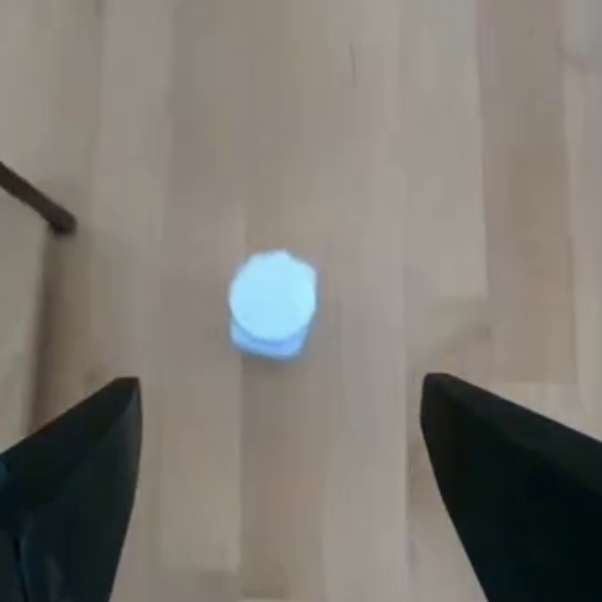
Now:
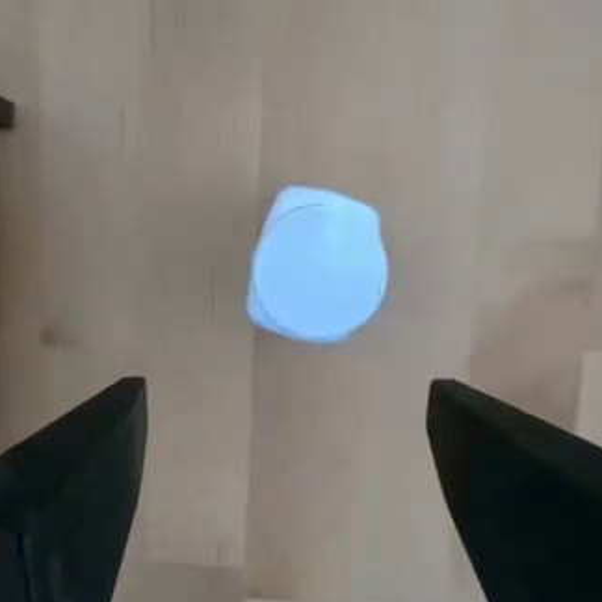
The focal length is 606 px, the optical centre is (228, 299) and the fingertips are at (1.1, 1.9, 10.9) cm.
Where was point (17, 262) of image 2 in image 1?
[71, 327]
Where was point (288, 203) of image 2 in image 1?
[254, 261]
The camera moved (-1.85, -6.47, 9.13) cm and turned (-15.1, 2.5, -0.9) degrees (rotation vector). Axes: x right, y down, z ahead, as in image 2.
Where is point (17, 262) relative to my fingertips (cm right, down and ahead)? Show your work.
Same point in image 1: (71, 327)
Lens distortion: small
Without the rotation = (71, 327) rotated by (15.1, -2.5, 0.9) degrees = (39, 162)
Shift in y = 162 − 262 = -100 px
Pixels from centre = 162 − 299 = -137 px
Depth = (focal length × move down − pixels from centre × move ahead) / shift = (606 × (-6.47) − (-137) × 9.13) / (-100) = (-3920.82 − (-1250.81)) / (-100) = -2670.01 / (-100) = 26.7 cm
Right of the camera = (x − centre x) × depth / focal length = (17 − 228) × 26.7 / 606 = -9.3 cm
Down from the camera = (y − centre y) × depth / focal length = (262 − 299) × 26.7 / 606 = -1.6 cm
From the fingertips = (right, down, depth) − fingertips = (-9.3, -1.6, 26.7) − (1.1, 1.9, 10.9) = (-10.4, -3.5, 15.8) cm
Between the fingers? no
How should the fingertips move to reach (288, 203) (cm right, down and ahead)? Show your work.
Same point in image 1: (254, 261)
Lens distortion: small
Without the rotation = (254, 261) rotated by (15.1, -2.5, 0.9) degrees = (230, 94)
Shift in y = 94 − 203 = -109 px
Pixels from centre = 94 − 299 = -205 px
Depth = (focal length × move down − pixels from centre × move ahead) / shift = (606 × (-6.47) − (-205) × 9.13) / (-109) = (-3920.82 − (-1871.65)) / (-109) = -2049.17 / (-109) = 18.8 cm
Right of the camera = (x − centre x) × depth / focal length = (288 − 228) × 18.8 / 606 = 1.9 cm
Down from the camera = (y − centre y) × depth / focal length = (203 − 299) × 18.8 / 606 = -3.0 cm
From the fingertips = (right, down, depth) − fingertips = (1.9, -3.0, 18.8) − (1.1, 1.9, 10.9) = (0.8, -4.9, 7.9) cm
Between the fingers? no
